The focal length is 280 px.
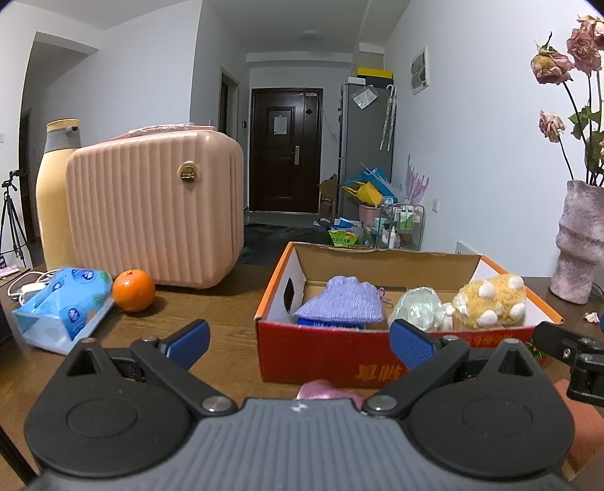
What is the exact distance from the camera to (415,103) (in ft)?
6.422

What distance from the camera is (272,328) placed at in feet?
0.724

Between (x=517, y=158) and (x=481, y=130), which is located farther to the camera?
(x=481, y=130)

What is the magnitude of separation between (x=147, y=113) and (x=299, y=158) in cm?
271.8

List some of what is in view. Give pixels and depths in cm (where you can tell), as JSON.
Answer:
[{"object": "shiny iridescent ball", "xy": [417, 308], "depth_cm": 28.5}, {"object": "purple knitted pouch", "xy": [342, 306], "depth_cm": 30.3}, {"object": "yellow plush paw", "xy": [489, 301], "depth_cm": 24.9}, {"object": "blue tissue pack", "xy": [64, 306], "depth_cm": 23.1}, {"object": "pink ribbed case", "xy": [159, 212], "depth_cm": 35.9}, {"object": "yellow bottle", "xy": [57, 196]}]

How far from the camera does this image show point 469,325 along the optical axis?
0.256m

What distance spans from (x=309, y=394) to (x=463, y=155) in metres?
1.528

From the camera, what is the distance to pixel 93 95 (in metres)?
2.153

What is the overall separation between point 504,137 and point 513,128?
0.079 metres

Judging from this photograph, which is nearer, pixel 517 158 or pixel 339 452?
pixel 339 452

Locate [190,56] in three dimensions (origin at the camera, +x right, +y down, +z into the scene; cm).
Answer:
(-105.1, -186.4, 206.1)

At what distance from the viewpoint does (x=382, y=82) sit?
2534 mm

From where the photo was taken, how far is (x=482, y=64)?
91.9 cm

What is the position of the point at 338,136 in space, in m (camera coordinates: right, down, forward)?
(0.616, -1.906, 4.339)

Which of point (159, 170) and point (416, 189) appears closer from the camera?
point (159, 170)

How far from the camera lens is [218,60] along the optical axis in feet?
8.797

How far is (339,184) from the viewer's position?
2.988 meters

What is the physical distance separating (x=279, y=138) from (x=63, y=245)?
14.508 ft
